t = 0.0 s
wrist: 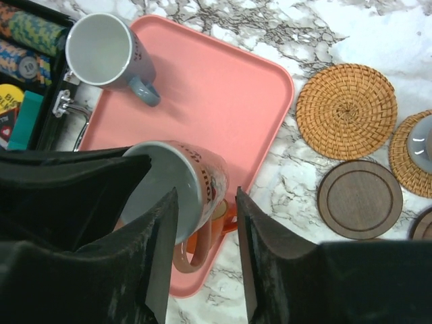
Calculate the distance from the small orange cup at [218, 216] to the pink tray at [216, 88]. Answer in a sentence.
That's roughly 15.2 centimeters.
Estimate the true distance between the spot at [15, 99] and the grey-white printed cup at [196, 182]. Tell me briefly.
approx 31.8 centimeters
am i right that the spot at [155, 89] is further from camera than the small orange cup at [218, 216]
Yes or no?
Yes
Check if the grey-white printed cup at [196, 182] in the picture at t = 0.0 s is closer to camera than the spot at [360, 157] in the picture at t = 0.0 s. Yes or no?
Yes
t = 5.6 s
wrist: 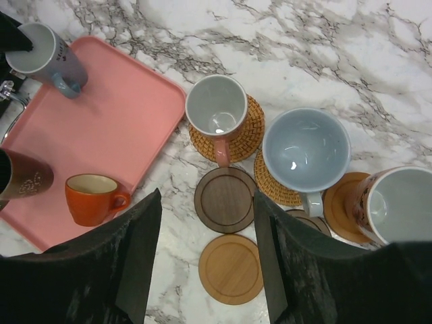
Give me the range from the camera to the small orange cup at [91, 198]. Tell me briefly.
Roughly 32.1 centimeters.
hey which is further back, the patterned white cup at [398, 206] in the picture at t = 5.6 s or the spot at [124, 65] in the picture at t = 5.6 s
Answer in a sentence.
The spot at [124, 65] in the picture at t = 5.6 s is the more distant one.
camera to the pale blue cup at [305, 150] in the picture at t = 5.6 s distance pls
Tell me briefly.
Maybe 33.0 centimeters.
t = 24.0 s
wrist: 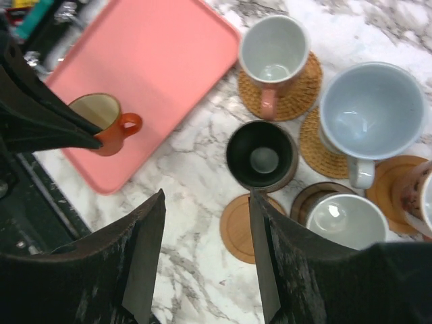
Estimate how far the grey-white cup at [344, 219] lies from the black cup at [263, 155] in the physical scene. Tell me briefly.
Roughly 11.9 centimeters in a straight line.
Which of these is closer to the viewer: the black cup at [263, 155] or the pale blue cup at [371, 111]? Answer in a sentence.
It's the pale blue cup.
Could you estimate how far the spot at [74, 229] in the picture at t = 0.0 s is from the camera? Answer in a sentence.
It's 14.3 centimeters away.
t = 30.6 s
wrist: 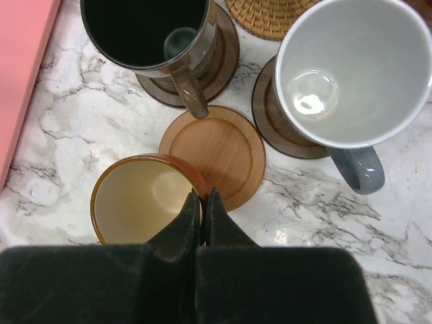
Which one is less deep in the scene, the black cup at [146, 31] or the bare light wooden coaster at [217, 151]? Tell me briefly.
Should be the black cup.
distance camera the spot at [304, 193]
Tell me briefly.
Roughly 21.8 centimeters from the viewpoint.
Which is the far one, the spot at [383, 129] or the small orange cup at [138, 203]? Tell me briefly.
Probably the small orange cup at [138, 203].
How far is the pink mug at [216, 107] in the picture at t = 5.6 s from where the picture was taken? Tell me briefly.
35.4 centimeters from the camera.
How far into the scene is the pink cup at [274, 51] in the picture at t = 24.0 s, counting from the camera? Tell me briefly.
Somewhere near 29.8 centimeters.
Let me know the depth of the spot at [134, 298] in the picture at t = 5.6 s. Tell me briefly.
Roughly 10.0 centimeters from the viewpoint.
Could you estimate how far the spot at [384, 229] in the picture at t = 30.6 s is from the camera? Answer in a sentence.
It's roughly 21.2 centimeters from the lens.
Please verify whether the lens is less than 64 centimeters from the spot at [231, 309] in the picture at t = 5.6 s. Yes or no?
Yes
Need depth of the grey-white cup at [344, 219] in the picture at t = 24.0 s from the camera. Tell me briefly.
Close to 28.9 centimeters.
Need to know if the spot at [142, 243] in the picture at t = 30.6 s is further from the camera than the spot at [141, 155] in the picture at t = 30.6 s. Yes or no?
Yes
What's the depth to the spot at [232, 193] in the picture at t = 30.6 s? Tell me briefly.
Approximately 21.9 centimeters.
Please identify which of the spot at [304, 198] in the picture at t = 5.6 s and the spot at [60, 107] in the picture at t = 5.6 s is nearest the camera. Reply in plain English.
Should be the spot at [304, 198] in the picture at t = 5.6 s.
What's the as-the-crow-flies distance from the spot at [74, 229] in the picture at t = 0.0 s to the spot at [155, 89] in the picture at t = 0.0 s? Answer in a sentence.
My estimate is 22.9 centimeters.
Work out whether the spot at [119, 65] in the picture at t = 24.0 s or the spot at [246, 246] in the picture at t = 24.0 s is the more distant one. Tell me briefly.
the spot at [119, 65] in the picture at t = 24.0 s
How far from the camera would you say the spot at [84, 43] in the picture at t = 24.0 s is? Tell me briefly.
41.6 centimeters from the camera.
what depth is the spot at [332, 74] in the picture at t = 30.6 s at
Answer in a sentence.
The camera is 18.8 centimeters from the spot at [332, 74] in the picture at t = 30.6 s.
